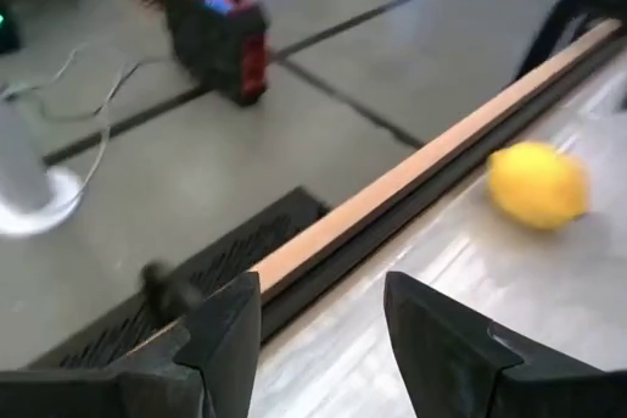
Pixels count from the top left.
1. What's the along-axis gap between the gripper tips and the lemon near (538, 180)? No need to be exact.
roughly 16 cm
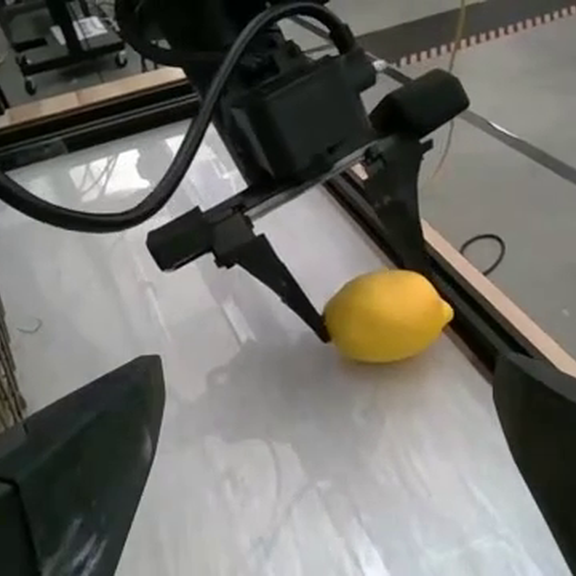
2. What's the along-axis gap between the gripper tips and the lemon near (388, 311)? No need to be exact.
roughly 17 cm
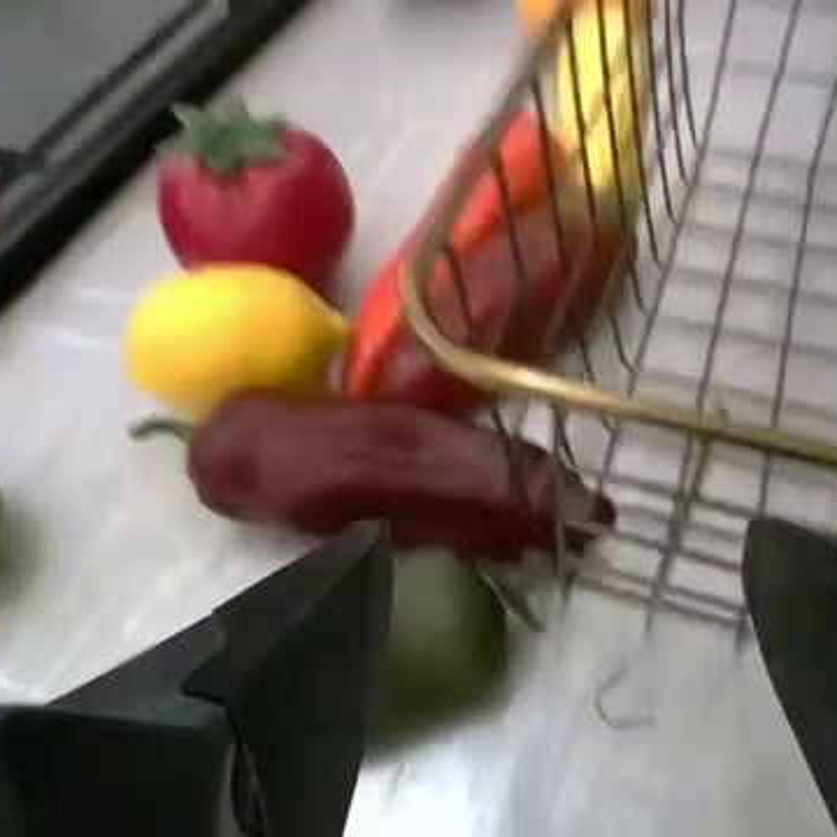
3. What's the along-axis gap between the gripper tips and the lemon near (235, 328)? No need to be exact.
roughly 13 cm
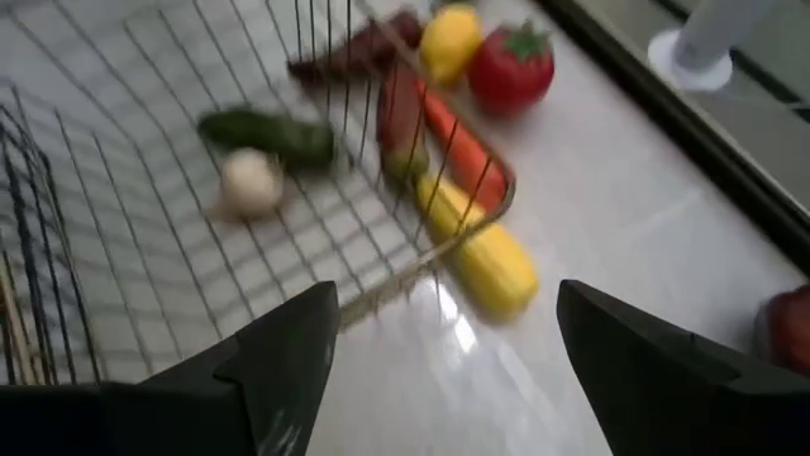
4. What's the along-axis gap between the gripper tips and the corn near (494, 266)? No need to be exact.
roughly 15 cm
